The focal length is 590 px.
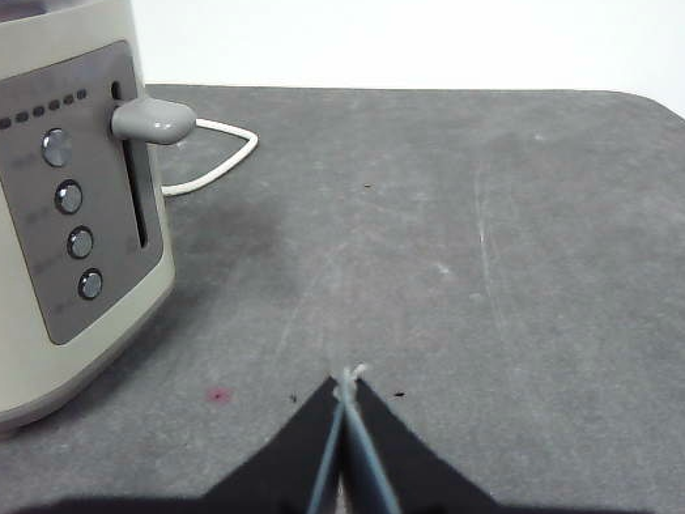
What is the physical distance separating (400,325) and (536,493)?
0.404 feet

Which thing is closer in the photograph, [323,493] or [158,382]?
[323,493]

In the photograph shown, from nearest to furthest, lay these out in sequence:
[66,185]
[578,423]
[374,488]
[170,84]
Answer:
[374,488] < [66,185] < [578,423] < [170,84]

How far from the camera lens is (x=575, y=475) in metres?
0.256

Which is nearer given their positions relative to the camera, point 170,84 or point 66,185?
point 66,185

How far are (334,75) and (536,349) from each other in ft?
1.675

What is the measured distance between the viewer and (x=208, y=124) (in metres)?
0.614

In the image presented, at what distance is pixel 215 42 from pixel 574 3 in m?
0.422

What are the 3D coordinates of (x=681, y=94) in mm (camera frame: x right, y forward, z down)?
(420, 732, -201)

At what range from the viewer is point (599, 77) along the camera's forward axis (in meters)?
0.728

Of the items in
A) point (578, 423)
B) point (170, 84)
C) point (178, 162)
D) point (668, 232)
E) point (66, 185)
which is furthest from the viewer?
point (170, 84)

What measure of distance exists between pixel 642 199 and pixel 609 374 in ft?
0.785

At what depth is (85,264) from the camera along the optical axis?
254mm

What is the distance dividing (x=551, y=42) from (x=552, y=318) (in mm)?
478

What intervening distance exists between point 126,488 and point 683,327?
313 mm

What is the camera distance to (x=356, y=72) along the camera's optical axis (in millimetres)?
736

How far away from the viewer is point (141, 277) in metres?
0.297

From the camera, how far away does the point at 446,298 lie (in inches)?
14.40

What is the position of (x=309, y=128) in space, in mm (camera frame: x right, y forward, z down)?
(-35, 621, -134)

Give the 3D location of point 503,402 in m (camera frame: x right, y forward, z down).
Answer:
(0.081, 0.291, 0.073)

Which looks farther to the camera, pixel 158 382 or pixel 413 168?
pixel 413 168

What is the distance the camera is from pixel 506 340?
0.333m

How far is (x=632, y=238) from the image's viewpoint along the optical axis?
43.7cm
